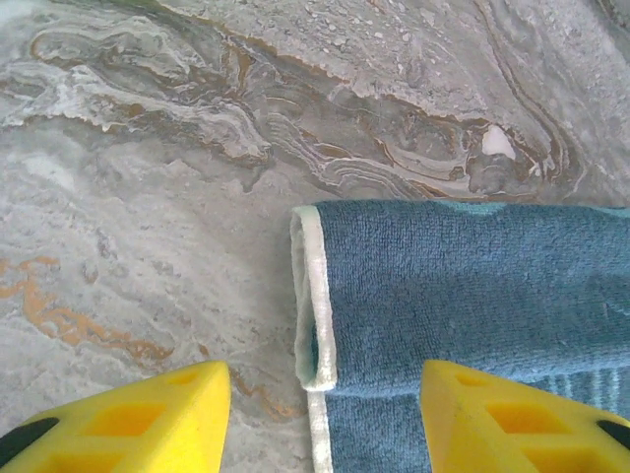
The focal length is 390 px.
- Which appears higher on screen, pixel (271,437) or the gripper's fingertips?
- The gripper's fingertips are higher in the image.
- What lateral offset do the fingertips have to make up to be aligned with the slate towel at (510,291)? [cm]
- Lining my fingers up with the slate towel at (510,291) takes a sideways move of 8.0 cm right.
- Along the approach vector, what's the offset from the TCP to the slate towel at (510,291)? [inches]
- In the pointing direction, the distance still to close between the jaws and the slate towel at (510,291) is 2.8 in.
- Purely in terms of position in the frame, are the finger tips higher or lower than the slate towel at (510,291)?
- In the frame, the finger tips appear lower than the slate towel at (510,291).
